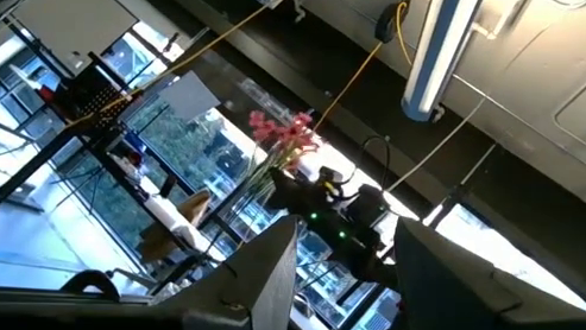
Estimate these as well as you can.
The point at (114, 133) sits 234.1cm from the camera.
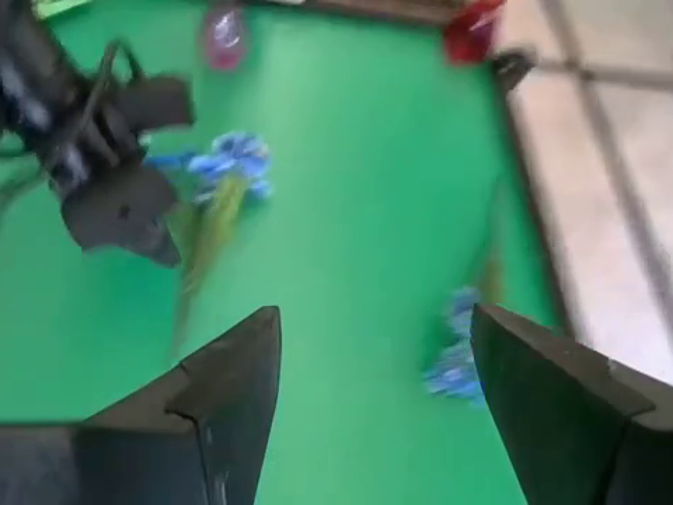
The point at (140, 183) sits 26.5cm from the camera.
